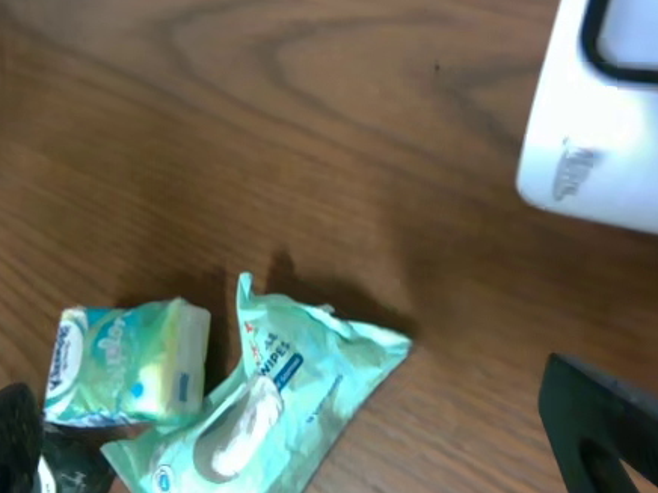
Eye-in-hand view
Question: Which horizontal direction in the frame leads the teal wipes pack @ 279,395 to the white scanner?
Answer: right

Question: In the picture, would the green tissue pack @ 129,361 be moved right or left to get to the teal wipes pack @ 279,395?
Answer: right

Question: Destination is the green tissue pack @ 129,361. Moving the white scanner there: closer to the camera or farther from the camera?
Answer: farther

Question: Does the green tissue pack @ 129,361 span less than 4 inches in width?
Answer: yes

